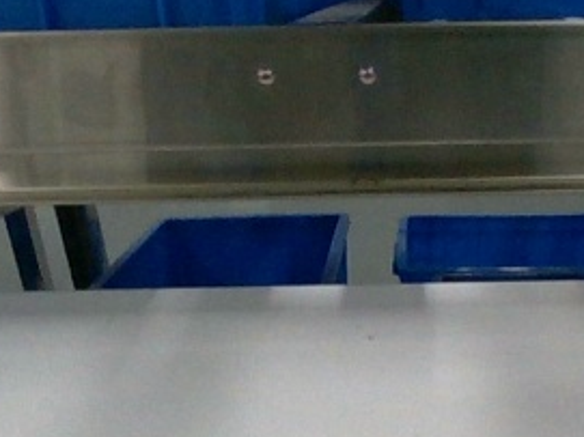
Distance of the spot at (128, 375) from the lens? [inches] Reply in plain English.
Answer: Seen from the camera, the spot at (128, 375) lies at a depth of 21.0 in.
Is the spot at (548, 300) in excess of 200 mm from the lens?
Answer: yes
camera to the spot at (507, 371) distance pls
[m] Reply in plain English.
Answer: Relative to the camera, the spot at (507, 371) sits at a depth of 0.499 m.
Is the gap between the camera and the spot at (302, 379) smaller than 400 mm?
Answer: no
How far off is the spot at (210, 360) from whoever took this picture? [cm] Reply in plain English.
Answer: Seen from the camera, the spot at (210, 360) lies at a depth of 54.0 cm.
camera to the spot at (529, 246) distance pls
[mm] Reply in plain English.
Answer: From the viewpoint of this photo, the spot at (529, 246) is 1544 mm away.
